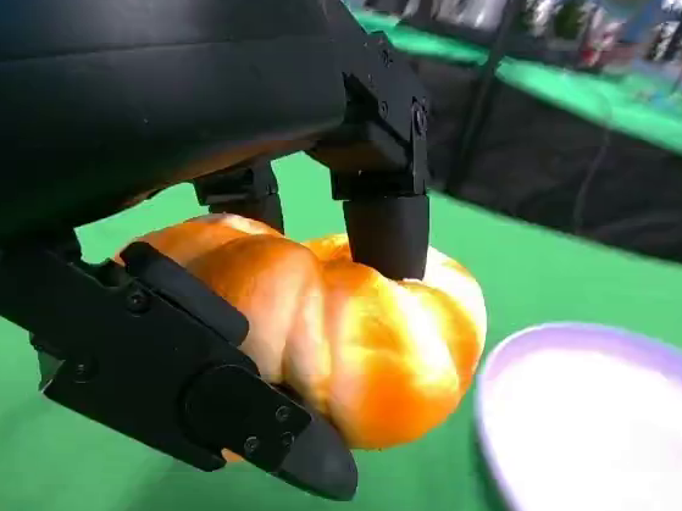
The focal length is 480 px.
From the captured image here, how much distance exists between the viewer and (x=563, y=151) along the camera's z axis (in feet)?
2.87

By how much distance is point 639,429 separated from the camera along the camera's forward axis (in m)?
0.26

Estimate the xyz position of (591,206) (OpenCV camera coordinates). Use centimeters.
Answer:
(47.2, -9.2, 89.1)

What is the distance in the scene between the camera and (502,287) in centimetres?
39.1

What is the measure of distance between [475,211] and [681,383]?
0.28 meters

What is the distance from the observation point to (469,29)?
114.5cm

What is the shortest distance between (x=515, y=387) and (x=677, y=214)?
0.79 metres

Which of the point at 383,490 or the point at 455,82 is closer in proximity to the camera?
the point at 383,490

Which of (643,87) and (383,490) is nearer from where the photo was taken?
(383,490)

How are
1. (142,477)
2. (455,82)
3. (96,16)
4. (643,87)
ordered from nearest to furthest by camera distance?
1. (96,16)
2. (142,477)
3. (455,82)
4. (643,87)

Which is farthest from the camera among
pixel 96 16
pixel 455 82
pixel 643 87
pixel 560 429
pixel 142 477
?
pixel 643 87

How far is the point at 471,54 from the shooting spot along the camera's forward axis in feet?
3.22

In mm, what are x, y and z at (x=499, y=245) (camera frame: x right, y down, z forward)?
(154, -9, 462)

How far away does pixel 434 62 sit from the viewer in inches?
36.44

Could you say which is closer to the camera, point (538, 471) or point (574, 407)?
point (538, 471)

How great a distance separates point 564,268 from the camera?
0.44m

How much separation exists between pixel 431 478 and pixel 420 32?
111.5 cm

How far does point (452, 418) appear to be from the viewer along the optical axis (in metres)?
0.26

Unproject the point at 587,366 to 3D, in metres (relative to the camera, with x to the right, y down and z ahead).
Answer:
(0.155, 0.070, 0.297)

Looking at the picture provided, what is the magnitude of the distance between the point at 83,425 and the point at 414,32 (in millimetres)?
1117

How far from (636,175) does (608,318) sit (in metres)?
0.60

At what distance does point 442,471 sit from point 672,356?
6.93 inches

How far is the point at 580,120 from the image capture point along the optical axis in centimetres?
84.5
